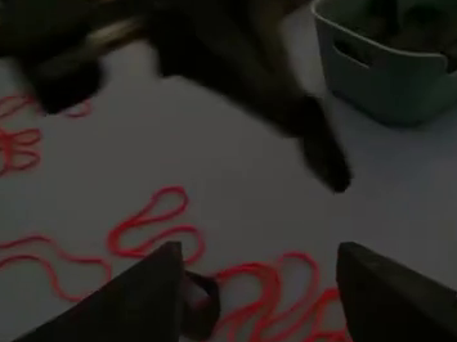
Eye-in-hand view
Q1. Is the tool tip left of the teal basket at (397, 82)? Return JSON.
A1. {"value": true}

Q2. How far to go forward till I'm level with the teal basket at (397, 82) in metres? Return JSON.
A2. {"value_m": 0.249}

